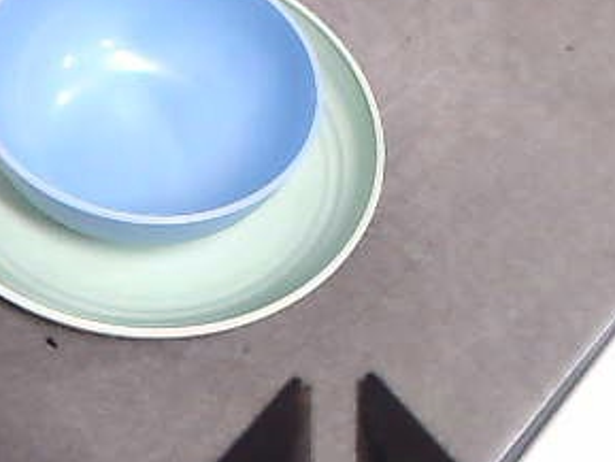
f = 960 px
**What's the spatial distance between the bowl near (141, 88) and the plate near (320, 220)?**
~10.4 cm

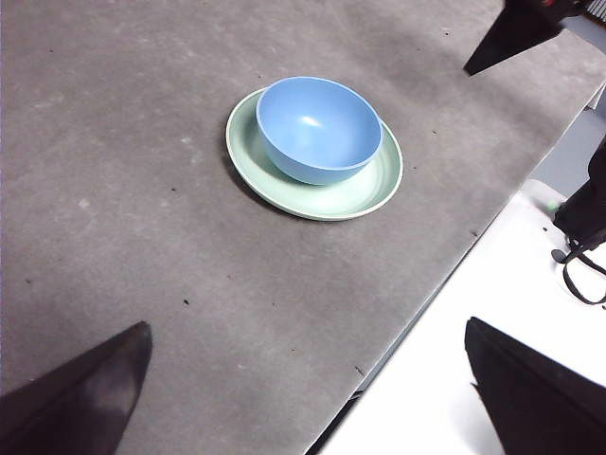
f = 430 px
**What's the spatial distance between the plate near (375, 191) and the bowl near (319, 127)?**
~10.6 cm

